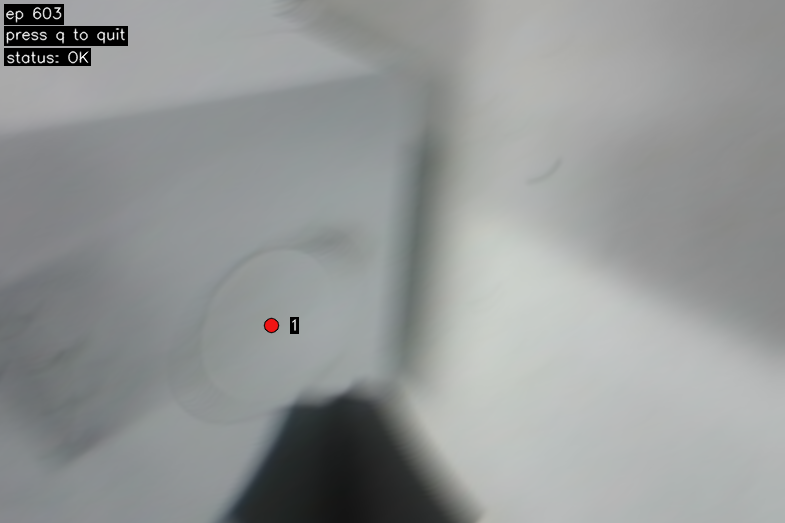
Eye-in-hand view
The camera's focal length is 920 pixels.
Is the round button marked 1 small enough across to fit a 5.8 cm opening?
yep
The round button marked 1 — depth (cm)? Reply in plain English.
In camera coordinates, the round button marked 1 has a depth of 16.2 cm.
